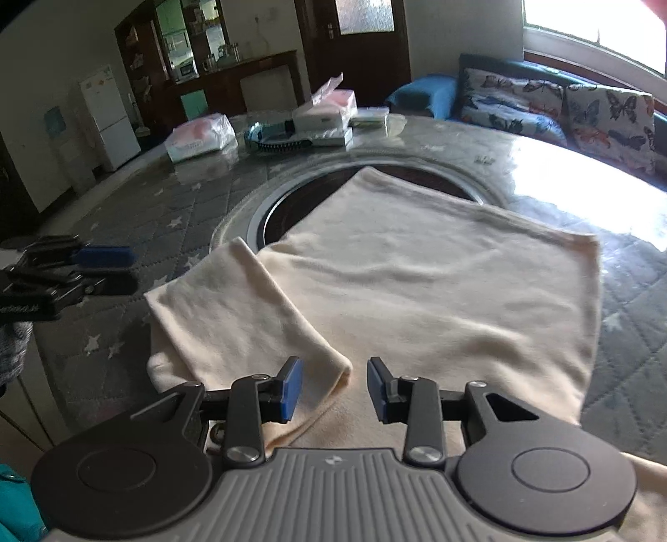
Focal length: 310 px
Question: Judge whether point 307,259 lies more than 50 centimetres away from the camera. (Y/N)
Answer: N.

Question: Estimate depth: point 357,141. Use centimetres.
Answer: 45.5 centimetres.

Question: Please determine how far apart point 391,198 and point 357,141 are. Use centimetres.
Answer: 19.3 centimetres.

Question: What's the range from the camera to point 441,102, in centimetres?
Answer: 122.4 centimetres.

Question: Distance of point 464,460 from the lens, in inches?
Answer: 2.1 inches.

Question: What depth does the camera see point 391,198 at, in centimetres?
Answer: 32.2 centimetres.

